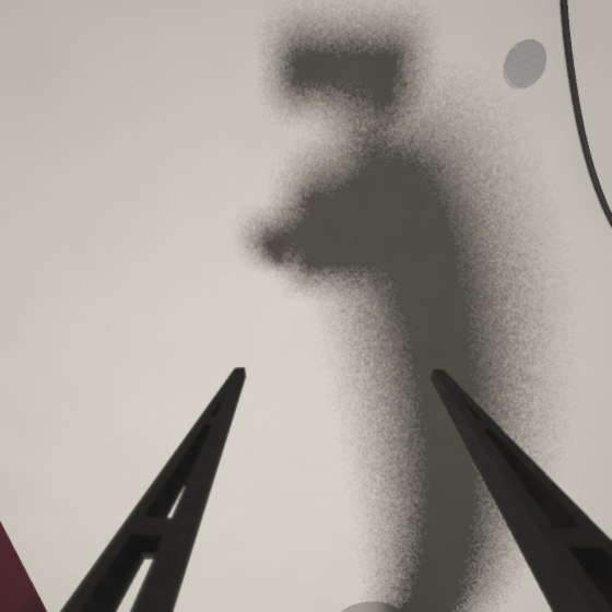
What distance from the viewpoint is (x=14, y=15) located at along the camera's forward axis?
170mm

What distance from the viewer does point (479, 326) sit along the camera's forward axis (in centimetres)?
22.3

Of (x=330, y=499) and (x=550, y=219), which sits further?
(x=330, y=499)

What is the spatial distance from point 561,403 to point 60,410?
1.463 ft

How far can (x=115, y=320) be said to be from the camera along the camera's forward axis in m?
0.225

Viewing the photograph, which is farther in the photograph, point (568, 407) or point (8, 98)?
point (568, 407)

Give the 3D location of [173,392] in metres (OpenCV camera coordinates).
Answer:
(-0.117, 0.077, 0.244)

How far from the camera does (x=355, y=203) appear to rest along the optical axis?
0.199m

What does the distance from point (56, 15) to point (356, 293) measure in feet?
0.855

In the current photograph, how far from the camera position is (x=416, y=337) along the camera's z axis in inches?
8.93

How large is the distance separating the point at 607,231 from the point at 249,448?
0.336 meters

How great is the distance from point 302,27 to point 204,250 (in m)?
0.154

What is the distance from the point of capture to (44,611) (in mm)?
1532

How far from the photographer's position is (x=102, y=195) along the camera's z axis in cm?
19.9

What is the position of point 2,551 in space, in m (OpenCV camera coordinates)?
(-1.537, 1.243, 1.402)

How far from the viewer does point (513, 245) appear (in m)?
0.205

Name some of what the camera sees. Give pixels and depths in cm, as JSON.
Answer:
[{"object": "coin", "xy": [525, 63], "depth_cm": 17.3}]
